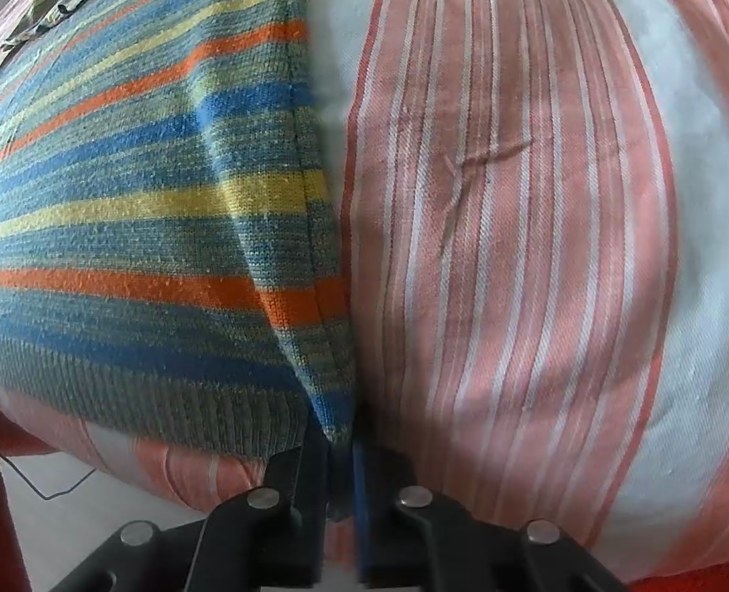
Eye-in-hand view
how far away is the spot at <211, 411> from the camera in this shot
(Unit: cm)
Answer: around 10.0 cm
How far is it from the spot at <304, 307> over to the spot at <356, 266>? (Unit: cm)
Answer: around 1.6 cm
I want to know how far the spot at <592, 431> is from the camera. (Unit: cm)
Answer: around 8.3 cm
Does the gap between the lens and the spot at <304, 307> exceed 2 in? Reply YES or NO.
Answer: YES
